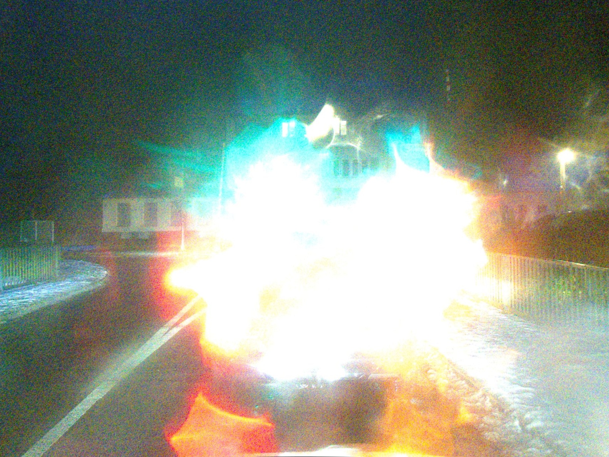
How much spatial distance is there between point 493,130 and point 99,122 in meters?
60.8

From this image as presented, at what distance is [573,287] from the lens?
312 inches

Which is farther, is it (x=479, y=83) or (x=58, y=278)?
(x=58, y=278)

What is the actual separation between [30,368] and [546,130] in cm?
1275

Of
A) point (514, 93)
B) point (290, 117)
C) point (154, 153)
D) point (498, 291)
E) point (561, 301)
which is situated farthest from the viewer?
point (154, 153)

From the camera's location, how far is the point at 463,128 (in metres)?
12.3

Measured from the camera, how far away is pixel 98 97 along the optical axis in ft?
246

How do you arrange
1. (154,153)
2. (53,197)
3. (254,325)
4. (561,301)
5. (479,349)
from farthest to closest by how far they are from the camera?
(154,153)
(53,197)
(561,301)
(479,349)
(254,325)

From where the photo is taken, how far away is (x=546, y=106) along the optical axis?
598 inches

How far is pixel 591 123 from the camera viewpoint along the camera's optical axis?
56.6ft

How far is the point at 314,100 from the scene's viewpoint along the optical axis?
51481mm

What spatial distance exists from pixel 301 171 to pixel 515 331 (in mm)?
41683

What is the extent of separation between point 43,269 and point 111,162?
54.7 meters

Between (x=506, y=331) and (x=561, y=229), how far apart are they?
7188 mm

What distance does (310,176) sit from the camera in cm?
4948

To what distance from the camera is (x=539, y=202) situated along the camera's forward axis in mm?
53688

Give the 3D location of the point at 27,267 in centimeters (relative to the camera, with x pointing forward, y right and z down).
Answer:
(1438, -649, 87)

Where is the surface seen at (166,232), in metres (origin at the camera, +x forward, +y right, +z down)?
(48.82, -11.01, 0.33)

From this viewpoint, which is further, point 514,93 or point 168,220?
point 168,220

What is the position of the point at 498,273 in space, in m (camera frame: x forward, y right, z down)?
(10.84, 3.42, 0.76)

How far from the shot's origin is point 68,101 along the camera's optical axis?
74.3 m

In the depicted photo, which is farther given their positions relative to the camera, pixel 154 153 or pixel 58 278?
pixel 154 153

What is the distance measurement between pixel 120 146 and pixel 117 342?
62193mm
